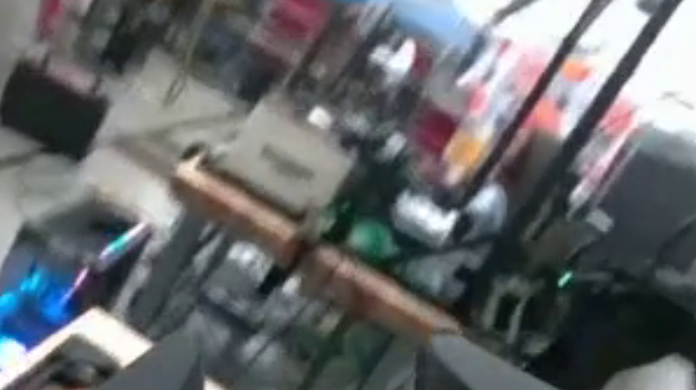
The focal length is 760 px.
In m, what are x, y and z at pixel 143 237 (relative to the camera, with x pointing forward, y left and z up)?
(2.177, 0.604, -0.123)

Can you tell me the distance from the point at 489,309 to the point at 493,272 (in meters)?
0.125

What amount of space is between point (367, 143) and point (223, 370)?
3.933 ft

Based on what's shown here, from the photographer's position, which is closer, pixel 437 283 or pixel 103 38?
pixel 437 283

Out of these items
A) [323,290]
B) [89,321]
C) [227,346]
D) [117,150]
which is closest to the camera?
[89,321]

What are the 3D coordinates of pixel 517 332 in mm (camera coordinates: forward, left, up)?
(2041, -438, -364)

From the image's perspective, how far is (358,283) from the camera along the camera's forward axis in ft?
5.615

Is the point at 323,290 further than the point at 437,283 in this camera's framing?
No

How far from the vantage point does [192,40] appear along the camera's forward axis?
18.042 ft

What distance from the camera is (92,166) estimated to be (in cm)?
397.9

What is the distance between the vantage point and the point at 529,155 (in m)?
2.648

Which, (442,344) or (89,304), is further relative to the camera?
(89,304)

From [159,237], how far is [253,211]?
70.3 cm

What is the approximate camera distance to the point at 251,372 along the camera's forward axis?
9.253 ft

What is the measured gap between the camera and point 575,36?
2629mm

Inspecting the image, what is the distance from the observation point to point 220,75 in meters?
5.563

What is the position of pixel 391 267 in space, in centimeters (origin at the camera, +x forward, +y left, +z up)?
(193.0, -10.4, -18.4)

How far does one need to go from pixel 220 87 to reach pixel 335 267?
4.080m

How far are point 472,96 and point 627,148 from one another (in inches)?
44.29

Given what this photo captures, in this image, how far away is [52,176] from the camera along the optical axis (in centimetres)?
362.9

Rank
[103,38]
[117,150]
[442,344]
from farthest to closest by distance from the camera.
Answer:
[103,38] > [117,150] > [442,344]

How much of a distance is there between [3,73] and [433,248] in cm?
366.3

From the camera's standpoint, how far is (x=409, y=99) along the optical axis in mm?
3367
